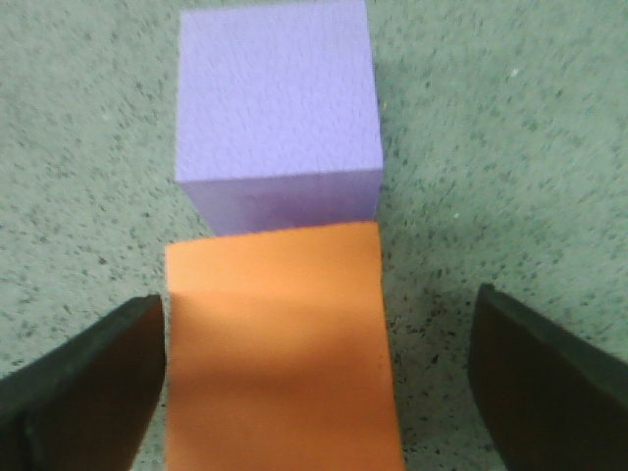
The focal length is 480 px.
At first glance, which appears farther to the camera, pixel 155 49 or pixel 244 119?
pixel 155 49

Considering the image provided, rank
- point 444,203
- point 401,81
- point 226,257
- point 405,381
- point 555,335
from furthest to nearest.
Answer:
point 401,81 > point 444,203 > point 405,381 > point 226,257 > point 555,335

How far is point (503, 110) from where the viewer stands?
20.9 cm

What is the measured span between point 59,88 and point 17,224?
67 mm

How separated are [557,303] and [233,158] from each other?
13.0cm

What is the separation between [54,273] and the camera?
194mm

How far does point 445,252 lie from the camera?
0.188m

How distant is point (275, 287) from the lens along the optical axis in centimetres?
12.7

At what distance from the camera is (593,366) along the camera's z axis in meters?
0.074

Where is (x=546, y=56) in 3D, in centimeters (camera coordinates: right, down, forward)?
(10.4, -7.1, 21.8)

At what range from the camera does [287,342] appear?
122 millimetres

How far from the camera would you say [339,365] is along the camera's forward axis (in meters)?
0.118

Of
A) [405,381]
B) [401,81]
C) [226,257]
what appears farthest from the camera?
[401,81]

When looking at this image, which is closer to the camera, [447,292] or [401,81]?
[447,292]

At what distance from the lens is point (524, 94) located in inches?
8.32

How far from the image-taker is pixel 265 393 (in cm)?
11.7

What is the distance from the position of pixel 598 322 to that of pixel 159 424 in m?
0.162

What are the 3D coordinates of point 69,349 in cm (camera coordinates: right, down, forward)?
(-4.0, 2.2, 7.8)

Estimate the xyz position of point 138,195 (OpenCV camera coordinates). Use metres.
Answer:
(-0.074, -0.008, 0.204)

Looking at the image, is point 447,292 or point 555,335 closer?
point 555,335

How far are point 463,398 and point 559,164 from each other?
102mm

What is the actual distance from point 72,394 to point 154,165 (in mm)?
150

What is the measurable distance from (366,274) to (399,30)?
0.475 ft
